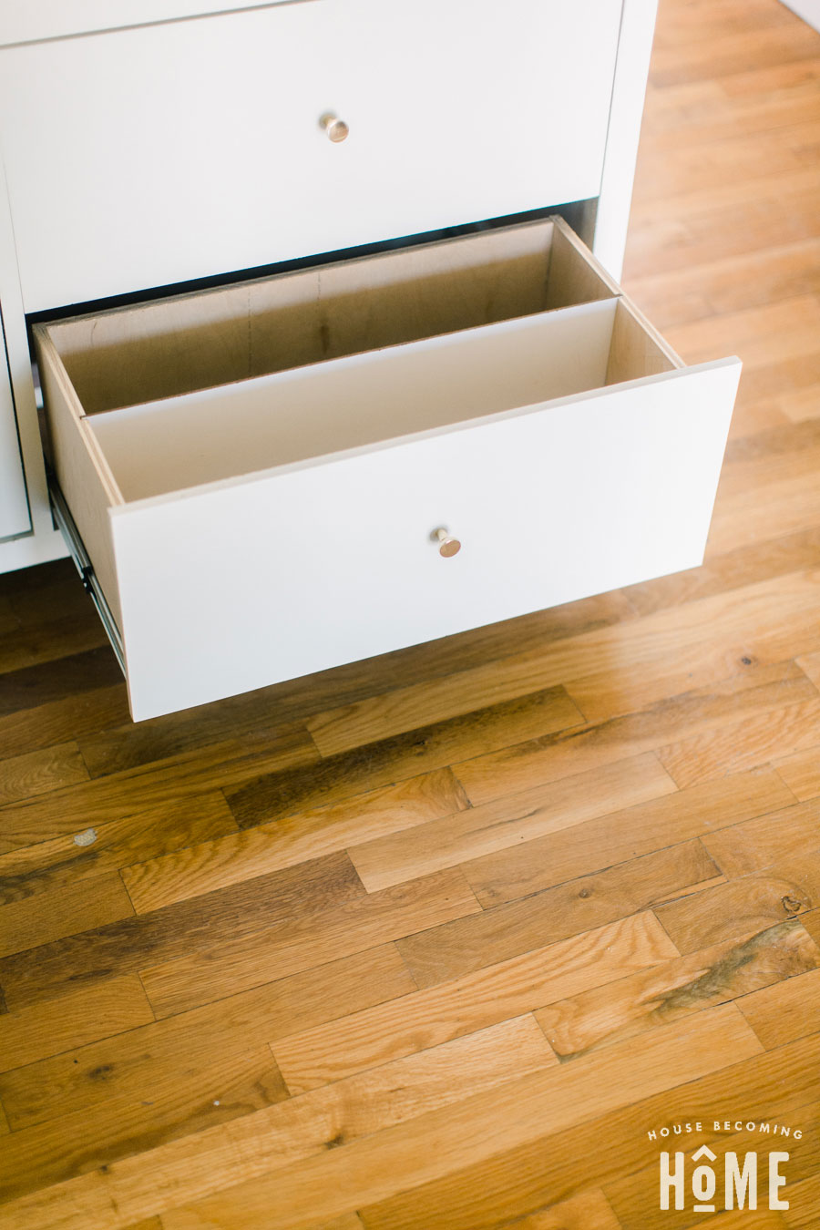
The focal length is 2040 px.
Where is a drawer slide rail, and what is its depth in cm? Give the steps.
Position in the image: (85, 568)
Edge pixels: (48, 476), (124, 673)
Span in pixels = sqrt((124 - 48)**2 + (673 - 476)**2) = 211 px
Real span ~ 25.2 cm
Depth = focal length * real span / span in pixels = 2040 * 25.2 / 211 = 243.6 cm
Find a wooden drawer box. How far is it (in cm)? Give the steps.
Position in the image: (375, 456)
Edge pixels: (70, 505), (734, 391)
Span in pixels = sqrt((734 - 70)**2 + (505 - 391)**2) = 674 px
Real span ~ 77.7 cm
Depth = focal length * real span / span in pixels = 2040 * 77.7 / 674 = 235.2 cm
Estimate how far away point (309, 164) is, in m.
2.355
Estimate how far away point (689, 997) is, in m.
2.285
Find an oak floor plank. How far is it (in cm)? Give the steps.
Position in the image: (471, 1001)
Edge pixels: (283, 1068), (662, 935)
Span in pixels = sqrt((662 - 283)**2 + (1068 - 935)**2) = 402 px
Real span ~ 44.9 cm
Depth = focal length * real span / span in pixels = 2040 * 44.9 / 402 = 227.9 cm
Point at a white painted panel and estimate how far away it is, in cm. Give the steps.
Position in the image: (381, 523)
Edge pixels: (126, 626), (721, 445)
Span in pixels = sqrt((721 - 126)**2 + (626 - 445)**2) = 622 px
Real span ~ 69.5 cm
Depth = focal length * real span / span in pixels = 2040 * 69.5 / 622 = 227.9 cm
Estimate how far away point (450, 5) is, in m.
2.295
